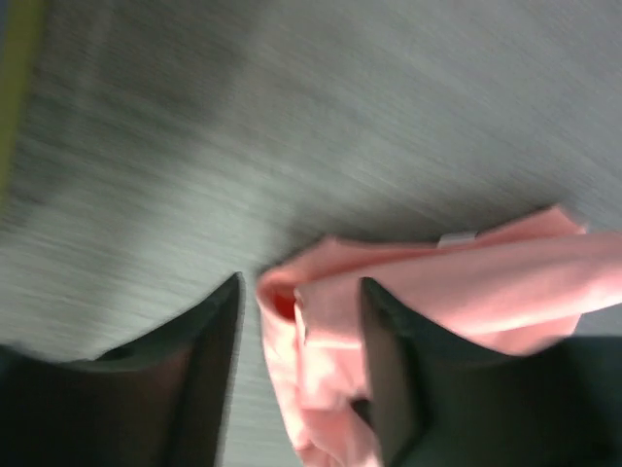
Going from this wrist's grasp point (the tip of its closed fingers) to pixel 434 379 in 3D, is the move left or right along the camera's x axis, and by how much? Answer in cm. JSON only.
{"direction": "right", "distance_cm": 2.4}

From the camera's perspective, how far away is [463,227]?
243mm

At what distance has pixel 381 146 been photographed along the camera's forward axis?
0.21 metres

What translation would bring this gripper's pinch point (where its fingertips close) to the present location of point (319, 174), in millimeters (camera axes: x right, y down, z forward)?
(7, -51, 58)

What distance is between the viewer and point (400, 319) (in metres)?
0.10

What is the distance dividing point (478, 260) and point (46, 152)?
0.23 meters

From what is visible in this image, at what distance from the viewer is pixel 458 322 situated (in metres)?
0.20

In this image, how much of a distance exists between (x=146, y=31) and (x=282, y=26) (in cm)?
5.8

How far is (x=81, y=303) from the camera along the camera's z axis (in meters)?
0.22

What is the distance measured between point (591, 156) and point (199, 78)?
0.24 meters

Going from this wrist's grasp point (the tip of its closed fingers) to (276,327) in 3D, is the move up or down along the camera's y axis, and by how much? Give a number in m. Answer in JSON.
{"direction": "down", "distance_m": 0.038}

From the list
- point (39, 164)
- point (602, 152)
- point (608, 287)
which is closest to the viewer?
point (39, 164)

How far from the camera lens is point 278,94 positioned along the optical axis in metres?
0.18

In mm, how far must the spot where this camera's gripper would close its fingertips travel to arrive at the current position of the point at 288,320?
88

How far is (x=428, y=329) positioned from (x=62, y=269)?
19.7cm

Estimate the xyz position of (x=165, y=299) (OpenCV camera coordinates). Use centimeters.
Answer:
(-8.7, 3.8, 22.5)

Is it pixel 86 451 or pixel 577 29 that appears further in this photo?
pixel 577 29

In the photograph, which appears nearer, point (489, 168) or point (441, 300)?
point (441, 300)

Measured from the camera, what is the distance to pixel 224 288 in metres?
0.13

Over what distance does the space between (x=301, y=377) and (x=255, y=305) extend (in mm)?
63

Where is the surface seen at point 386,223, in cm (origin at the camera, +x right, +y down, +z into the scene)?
(4.5, -0.7, 23.1)

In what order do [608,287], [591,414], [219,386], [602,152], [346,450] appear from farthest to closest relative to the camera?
[346,450] > [602,152] > [608,287] > [219,386] > [591,414]

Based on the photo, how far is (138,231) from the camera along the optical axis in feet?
0.66

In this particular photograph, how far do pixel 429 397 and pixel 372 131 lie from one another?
0.16 meters

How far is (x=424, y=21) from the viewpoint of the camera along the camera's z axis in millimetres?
180

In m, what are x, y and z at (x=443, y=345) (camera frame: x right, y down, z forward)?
(0.028, 0.023, 0.080)

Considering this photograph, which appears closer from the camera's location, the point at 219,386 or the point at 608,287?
the point at 219,386
